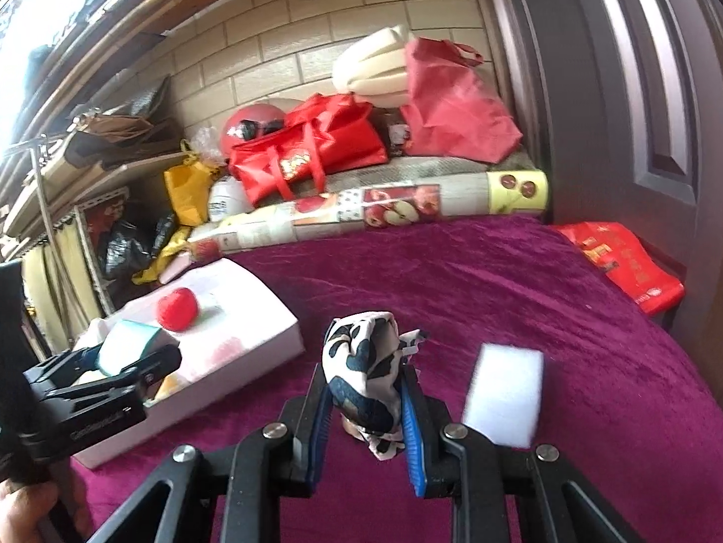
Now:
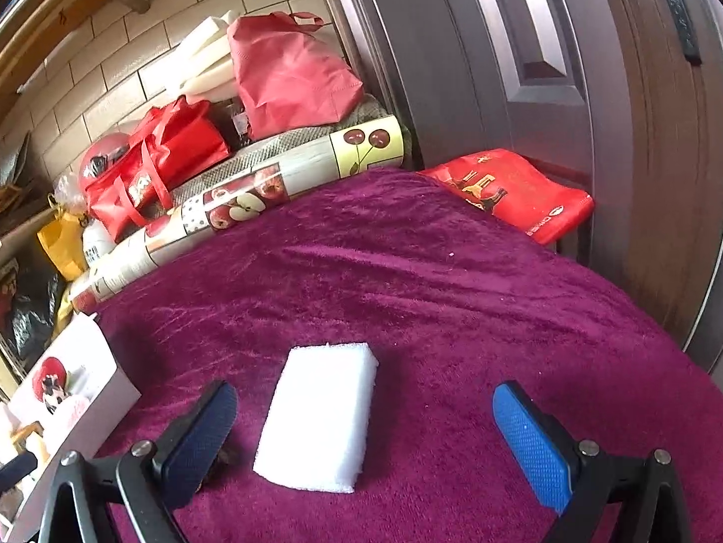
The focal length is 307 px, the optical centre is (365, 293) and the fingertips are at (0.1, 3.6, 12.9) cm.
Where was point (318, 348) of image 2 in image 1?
[506, 348]
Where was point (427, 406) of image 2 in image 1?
[573, 401]
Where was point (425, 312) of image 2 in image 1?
[572, 342]
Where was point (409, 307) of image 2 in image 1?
[561, 336]
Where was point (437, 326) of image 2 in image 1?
[580, 353]
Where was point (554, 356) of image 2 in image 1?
[650, 388]
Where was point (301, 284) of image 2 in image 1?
[472, 298]
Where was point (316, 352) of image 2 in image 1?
[505, 350]
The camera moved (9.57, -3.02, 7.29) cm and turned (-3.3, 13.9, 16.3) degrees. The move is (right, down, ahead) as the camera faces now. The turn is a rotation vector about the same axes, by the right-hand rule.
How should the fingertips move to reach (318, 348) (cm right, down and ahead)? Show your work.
Match in image 1: (506, 348)
Lens distortion: too large to triangulate
Estimated depth: about 19.1 cm
Right of the camera = (x - centre x) * depth / focal length = (318 - 365) * 19.1 / 307 = -2.9 cm
Down from the camera = (y - centre y) * depth / focal length = (348 - 293) * 19.1 / 307 = 3.4 cm
From the fingertips = (right, down, depth) - fingertips = (-2.9, 3.4, 19.1) - (0.1, 3.6, 12.9) = (-3.0, -0.2, 6.2) cm
Between the fingers? no
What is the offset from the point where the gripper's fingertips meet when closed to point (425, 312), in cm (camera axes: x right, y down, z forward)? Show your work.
Match in image 1: (572, 342)
Lens distortion: too large to triangulate
Estimated depth: about 21.2 cm
Right of the camera = (x - centre x) * depth / focal length = (425 - 365) * 21.2 / 307 = 4.1 cm
Down from the camera = (y - centre y) * depth / focal length = (312 - 293) * 21.2 / 307 = 1.3 cm
From the fingertips = (right, down, depth) - fingertips = (4.1, 1.3, 21.2) - (0.1, 3.6, 12.9) = (4.0, -2.3, 8.3) cm
Between the fingers? no
